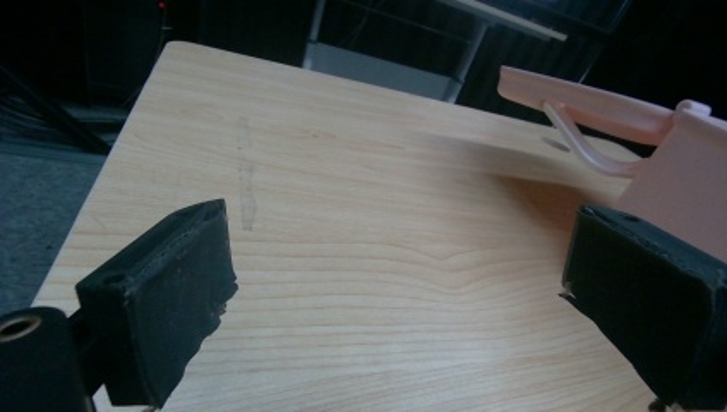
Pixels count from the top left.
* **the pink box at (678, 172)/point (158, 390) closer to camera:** point (158, 390)
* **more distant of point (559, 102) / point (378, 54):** point (378, 54)
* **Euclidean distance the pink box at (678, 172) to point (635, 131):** 4.3 cm
